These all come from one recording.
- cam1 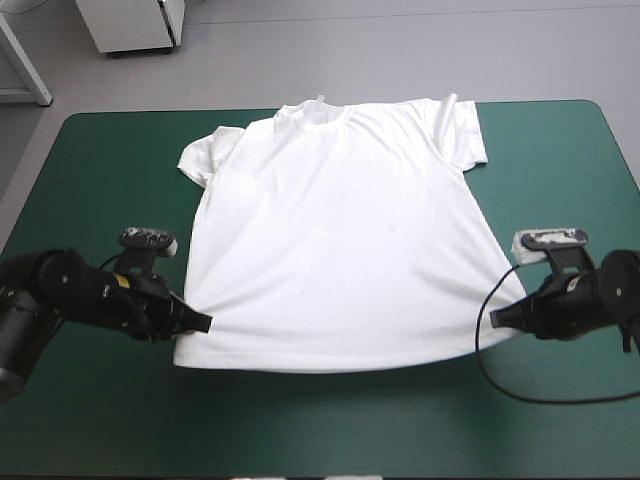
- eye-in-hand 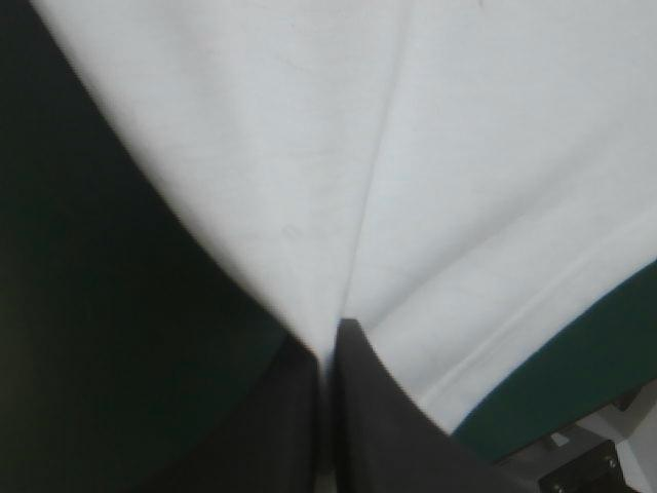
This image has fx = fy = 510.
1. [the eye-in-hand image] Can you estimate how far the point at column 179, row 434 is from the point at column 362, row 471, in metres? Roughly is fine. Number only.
0.19
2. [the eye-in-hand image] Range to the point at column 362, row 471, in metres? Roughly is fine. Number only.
0.06
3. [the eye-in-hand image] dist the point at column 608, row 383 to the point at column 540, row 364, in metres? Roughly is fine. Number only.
0.05
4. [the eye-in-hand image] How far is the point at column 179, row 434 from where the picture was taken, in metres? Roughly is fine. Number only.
0.23
